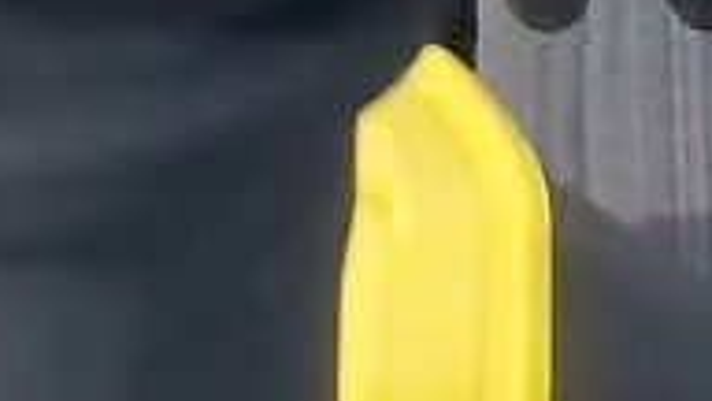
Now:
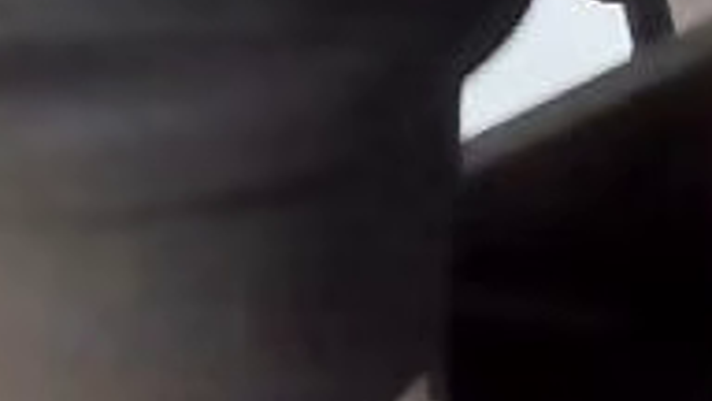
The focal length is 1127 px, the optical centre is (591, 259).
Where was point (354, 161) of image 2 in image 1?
on the gripper
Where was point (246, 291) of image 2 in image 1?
on the gripper
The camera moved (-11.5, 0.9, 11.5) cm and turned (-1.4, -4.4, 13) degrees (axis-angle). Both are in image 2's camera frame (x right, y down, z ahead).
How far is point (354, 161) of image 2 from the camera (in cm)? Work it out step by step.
Same point in image 1: it moves with the camera, so can't triangulate
Depth by eye ≈ 4.9 cm
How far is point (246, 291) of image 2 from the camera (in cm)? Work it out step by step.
Same point in image 1: it moves with the camera, so can't triangulate
Depth by eye ≈ 4.8 cm
